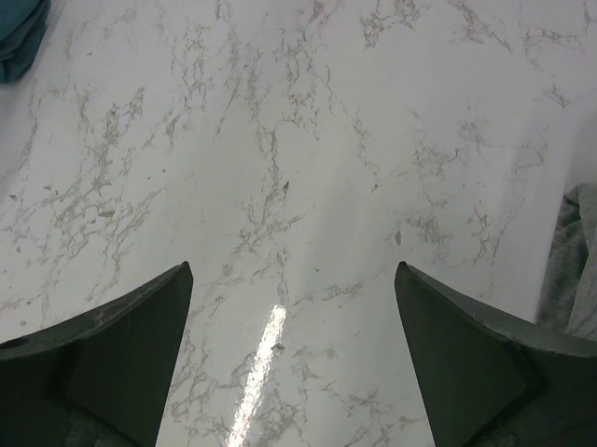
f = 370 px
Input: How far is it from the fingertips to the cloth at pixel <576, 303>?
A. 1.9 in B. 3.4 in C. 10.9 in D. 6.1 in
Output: D
